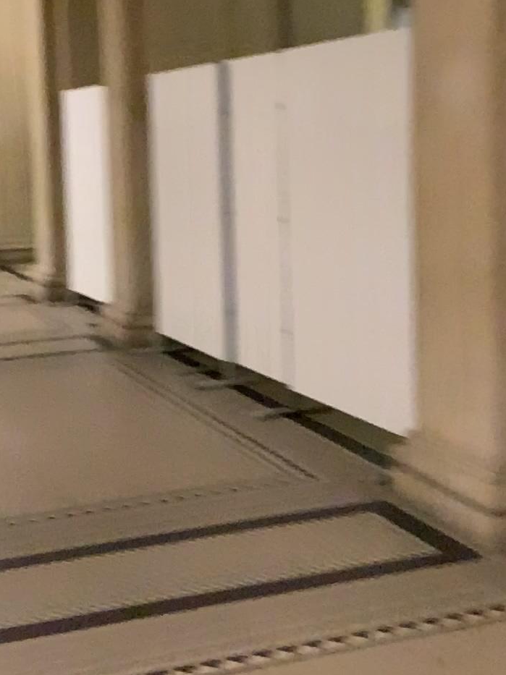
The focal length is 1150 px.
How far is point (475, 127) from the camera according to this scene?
422 centimetres

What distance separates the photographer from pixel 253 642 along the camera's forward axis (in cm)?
352

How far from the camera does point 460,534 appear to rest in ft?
14.2

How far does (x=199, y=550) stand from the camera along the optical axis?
429cm

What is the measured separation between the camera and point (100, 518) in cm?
461

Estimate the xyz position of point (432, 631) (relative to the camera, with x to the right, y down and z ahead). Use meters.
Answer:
(0.53, 0.88, 3.60)

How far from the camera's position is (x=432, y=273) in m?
4.48

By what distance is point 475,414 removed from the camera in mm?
4427

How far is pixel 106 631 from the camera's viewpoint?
3606 millimetres

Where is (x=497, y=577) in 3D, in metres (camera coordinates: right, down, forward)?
(0.81, 0.80, 4.03)

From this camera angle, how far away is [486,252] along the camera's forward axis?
14.0 ft
